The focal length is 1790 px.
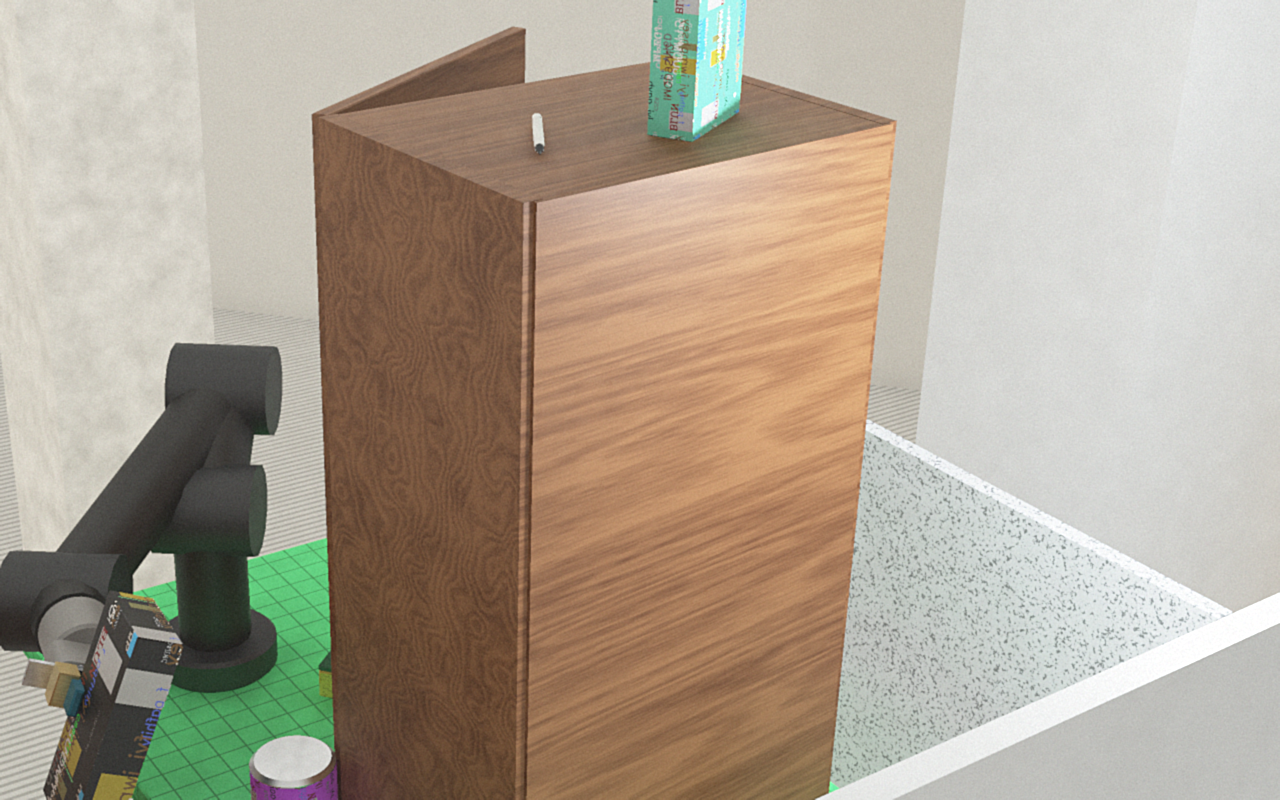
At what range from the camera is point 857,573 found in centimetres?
198.0

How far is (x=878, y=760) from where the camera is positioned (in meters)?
2.021

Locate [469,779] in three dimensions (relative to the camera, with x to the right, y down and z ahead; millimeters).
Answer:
(-132, 295, 1392)

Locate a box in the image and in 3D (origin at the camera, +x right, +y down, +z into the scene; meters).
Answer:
(116, 702), at (-0.406, 0.235, 1.391)

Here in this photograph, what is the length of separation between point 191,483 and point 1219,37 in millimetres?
1285

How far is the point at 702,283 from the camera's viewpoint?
1288mm

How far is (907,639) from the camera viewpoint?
1935 millimetres

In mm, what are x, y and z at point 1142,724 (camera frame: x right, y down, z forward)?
(269, 174, 961)

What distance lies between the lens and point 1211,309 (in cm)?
230.8

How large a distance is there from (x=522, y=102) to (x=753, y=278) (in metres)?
0.232

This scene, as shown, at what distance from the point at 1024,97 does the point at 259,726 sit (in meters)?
1.248

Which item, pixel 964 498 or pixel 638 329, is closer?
pixel 638 329

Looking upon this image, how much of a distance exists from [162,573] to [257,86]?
74.13 inches

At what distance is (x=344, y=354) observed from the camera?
137.8cm

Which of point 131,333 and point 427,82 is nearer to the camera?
point 427,82

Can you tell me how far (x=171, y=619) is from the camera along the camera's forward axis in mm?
1885

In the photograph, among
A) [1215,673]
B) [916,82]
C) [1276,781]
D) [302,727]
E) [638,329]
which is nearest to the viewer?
[1215,673]

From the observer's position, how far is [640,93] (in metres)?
1.424
